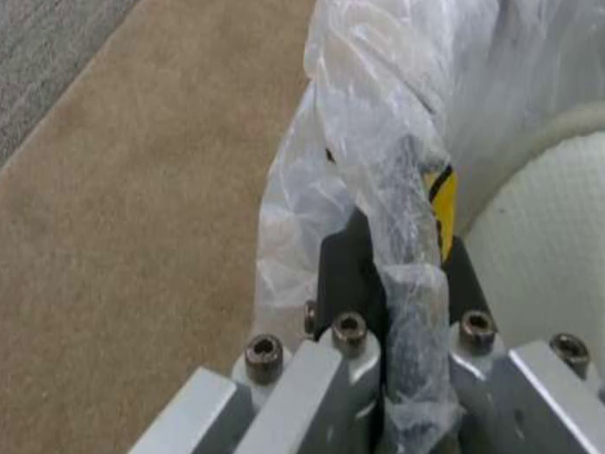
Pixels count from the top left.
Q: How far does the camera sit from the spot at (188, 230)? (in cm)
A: Approx. 49.3cm
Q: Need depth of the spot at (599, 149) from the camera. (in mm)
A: Approx. 136mm
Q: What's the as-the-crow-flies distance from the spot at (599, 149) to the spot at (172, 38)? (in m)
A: Approx. 0.615m
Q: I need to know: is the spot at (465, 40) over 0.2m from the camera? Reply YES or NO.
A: NO
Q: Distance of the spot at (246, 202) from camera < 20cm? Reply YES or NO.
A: NO
